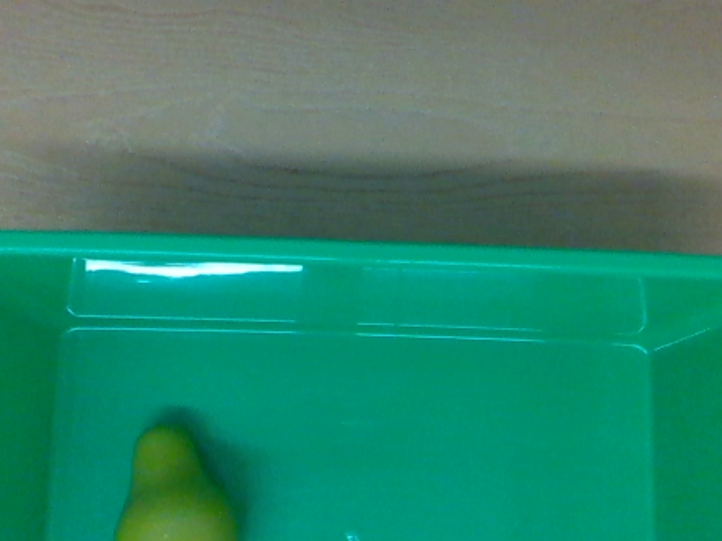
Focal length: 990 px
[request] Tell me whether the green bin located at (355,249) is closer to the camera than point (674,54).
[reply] yes
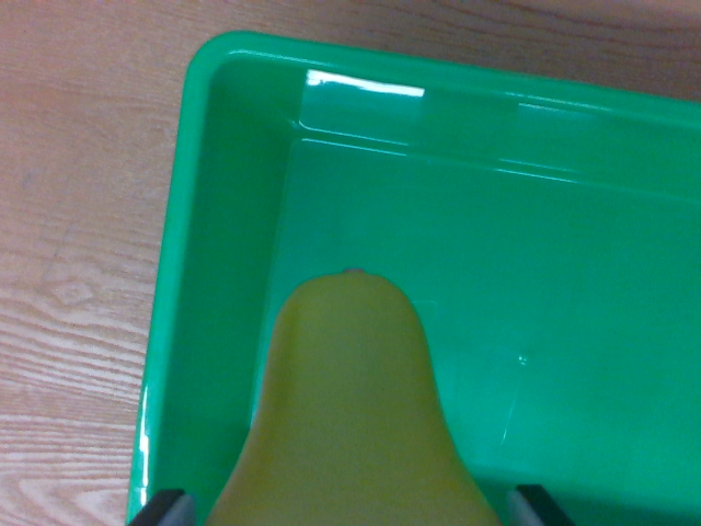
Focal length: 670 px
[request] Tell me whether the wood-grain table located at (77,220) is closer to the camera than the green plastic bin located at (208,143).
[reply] no
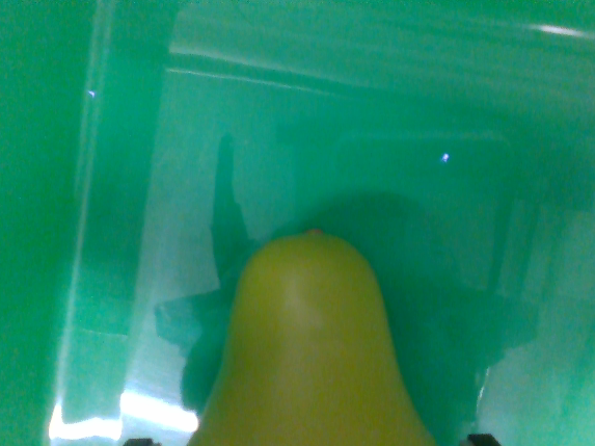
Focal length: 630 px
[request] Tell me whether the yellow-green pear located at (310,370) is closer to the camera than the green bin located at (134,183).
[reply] yes
